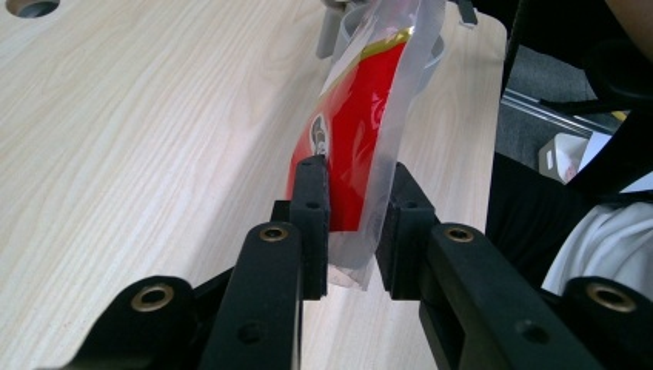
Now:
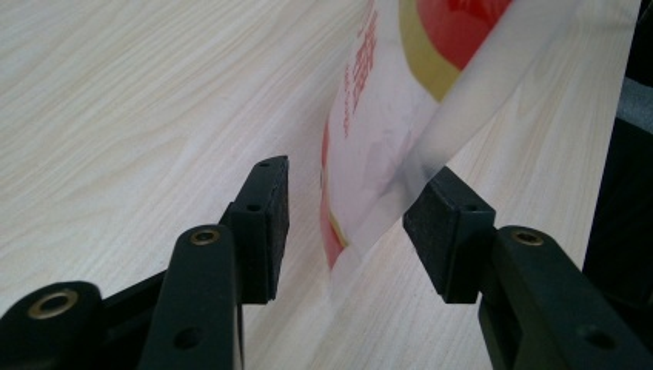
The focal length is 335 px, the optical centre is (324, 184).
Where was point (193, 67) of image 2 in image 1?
[127, 260]
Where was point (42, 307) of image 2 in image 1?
on the gripper
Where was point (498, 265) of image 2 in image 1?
on the gripper
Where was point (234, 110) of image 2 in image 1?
hidden
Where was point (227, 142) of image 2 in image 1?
hidden
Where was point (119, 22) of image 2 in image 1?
[42, 226]
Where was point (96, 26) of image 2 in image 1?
[20, 239]
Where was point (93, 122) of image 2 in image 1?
[48, 353]
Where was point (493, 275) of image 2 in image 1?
on the gripper
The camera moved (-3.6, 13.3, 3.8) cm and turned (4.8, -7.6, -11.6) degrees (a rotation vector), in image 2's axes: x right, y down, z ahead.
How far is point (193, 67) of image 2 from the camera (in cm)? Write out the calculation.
Match in image 1: (127, 260)
Lens distortion: small
Corrected for the turn = (127, 260) rotated by (-4.8, 7.6, 11.6) degrees = (167, 249)
Disparity in y = 249 - 67 = 182 px
Pixels from centre = 249 - 184 = 65 px
Depth = (focal length * move down - pixels from centre * move ahead) / disparity = (335 * 13.3 - 65 * 3.8) / 182 = (4455.5 - 247) / 182 = 4208.5 / 182 = 23.1 cm
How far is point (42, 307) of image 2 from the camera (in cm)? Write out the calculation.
Match in image 1: it moves with the camera, so can't triangulate
Depth ≈ 5.6 cm
